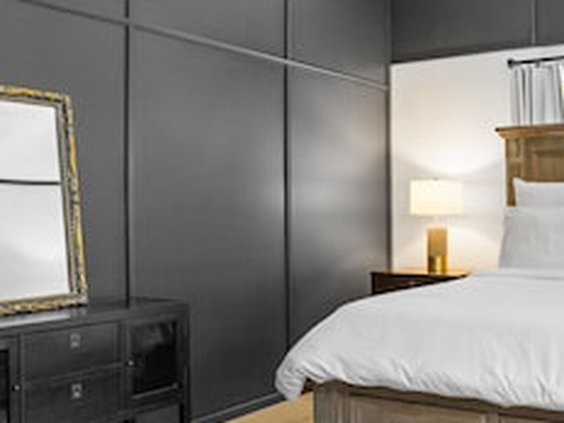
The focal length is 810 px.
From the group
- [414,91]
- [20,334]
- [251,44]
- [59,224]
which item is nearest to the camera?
[20,334]

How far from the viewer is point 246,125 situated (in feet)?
15.3

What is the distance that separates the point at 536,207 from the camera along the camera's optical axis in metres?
4.74

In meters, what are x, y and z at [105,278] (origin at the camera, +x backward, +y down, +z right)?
(-3.88, 0.31, -0.79)

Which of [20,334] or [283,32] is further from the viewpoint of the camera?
[283,32]

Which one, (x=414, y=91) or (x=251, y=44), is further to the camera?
(x=414, y=91)

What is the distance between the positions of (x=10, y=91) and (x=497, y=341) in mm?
2196

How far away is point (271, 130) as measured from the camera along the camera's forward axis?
16.0ft

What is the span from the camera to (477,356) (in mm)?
2870

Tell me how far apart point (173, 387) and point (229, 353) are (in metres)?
0.96

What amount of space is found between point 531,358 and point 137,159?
217cm

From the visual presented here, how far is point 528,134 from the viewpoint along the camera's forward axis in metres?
5.24

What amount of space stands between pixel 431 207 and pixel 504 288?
176 cm

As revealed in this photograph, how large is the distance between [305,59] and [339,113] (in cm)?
49

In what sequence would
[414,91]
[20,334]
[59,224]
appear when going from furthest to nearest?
[414,91], [59,224], [20,334]

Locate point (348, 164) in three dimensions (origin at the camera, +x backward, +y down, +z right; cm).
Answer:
(-555, -33, 48)

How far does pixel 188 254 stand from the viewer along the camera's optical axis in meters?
4.30

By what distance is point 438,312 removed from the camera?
10.2 ft

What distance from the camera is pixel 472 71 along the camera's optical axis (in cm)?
560

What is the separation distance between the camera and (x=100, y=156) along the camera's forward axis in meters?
3.88

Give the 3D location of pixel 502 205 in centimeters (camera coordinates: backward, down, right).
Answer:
(-544, -4, 153)

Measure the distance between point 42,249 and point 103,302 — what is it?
1.17ft

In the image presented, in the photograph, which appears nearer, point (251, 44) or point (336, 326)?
point (336, 326)
